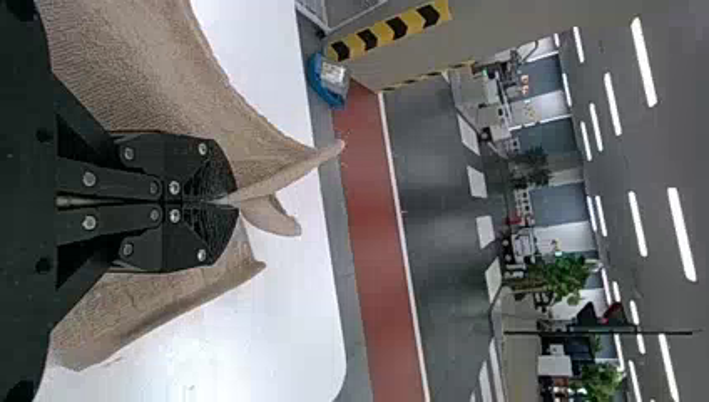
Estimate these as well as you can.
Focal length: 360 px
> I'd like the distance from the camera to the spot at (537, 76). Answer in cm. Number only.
1238.9
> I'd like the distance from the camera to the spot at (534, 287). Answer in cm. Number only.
781.5
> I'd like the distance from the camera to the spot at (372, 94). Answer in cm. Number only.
301.1
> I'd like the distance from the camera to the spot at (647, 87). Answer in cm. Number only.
511.9
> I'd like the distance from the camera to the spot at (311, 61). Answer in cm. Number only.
206.5
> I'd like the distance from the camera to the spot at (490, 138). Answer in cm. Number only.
890.0
